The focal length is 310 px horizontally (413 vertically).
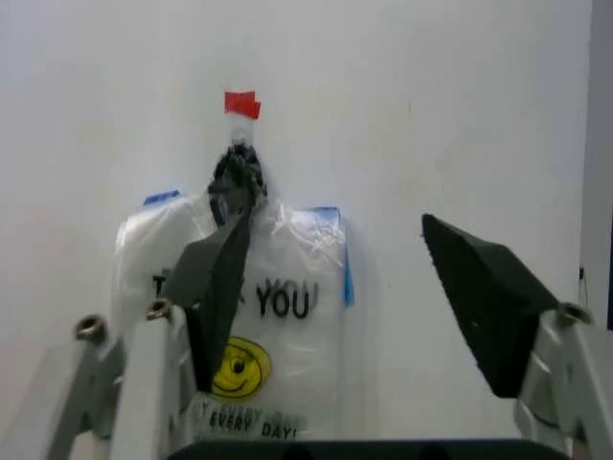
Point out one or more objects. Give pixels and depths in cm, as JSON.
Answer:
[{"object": "garbage bag", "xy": [279, 317], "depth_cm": 45.3}]

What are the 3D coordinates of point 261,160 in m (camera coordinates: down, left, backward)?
(-0.086, 0.065, -0.487)

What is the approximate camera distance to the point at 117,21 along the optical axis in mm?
518

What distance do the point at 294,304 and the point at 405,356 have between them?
176 millimetres

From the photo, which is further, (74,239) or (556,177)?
(74,239)

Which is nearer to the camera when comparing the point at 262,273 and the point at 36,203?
the point at 262,273

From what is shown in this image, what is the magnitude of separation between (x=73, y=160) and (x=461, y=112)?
631 millimetres

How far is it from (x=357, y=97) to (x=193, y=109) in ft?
0.86

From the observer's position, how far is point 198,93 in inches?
19.71

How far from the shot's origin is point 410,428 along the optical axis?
461 millimetres

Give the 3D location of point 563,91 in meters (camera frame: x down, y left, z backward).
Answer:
(-0.150, -0.365, -0.431)

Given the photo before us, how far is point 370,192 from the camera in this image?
467mm

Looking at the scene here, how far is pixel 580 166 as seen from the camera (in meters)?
0.43

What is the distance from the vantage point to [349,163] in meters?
0.47

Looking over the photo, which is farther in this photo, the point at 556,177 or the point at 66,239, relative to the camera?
the point at 66,239

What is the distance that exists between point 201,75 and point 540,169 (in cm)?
52.0

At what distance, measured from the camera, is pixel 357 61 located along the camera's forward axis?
468 mm

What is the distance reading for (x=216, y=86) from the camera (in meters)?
0.50
